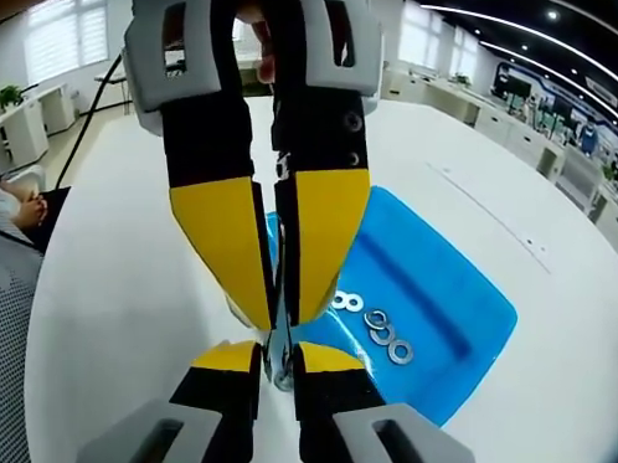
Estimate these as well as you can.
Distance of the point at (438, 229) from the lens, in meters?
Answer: 0.286 m
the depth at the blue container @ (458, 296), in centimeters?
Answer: 17.7 cm
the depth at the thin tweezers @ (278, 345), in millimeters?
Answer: 99 mm
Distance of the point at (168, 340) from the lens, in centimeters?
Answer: 14.8 cm
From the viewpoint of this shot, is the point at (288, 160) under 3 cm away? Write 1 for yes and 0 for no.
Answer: 0
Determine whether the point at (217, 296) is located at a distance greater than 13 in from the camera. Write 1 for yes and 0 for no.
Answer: 0
